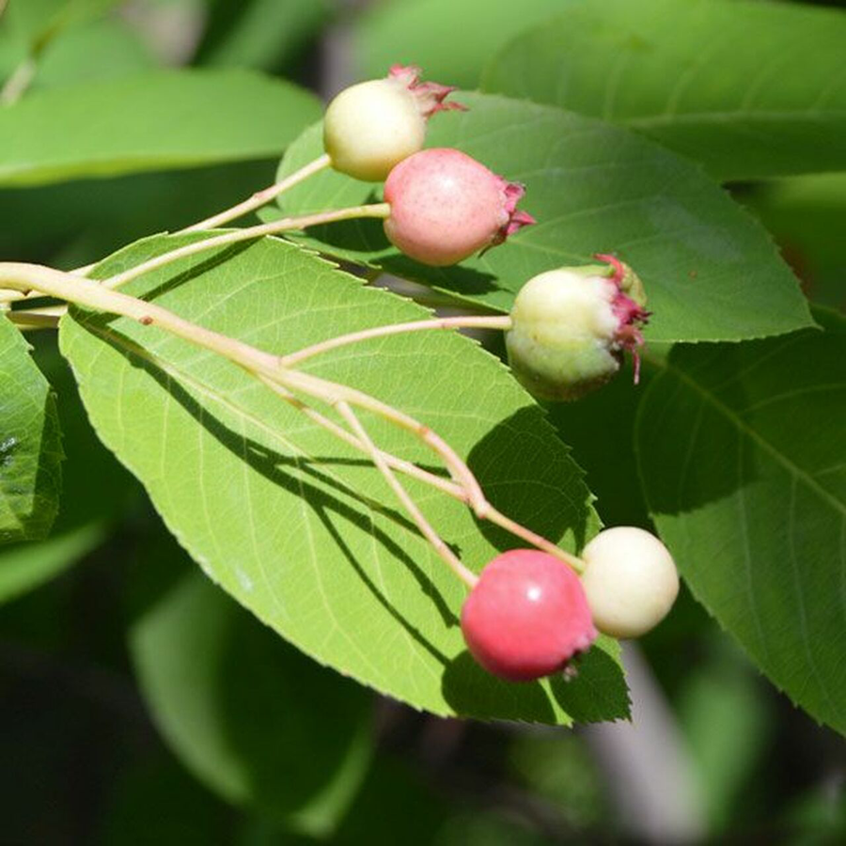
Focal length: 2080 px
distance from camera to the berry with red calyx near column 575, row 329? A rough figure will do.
I'd say 0.12 meters.
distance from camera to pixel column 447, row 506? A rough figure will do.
I'd say 0.13 meters.
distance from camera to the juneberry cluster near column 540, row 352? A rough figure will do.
I'd say 0.12 meters.
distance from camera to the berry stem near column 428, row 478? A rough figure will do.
I'd say 0.12 meters.
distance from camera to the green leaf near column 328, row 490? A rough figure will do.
I'd say 0.13 meters.
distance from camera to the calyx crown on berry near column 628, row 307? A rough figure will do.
I'd say 0.12 meters.
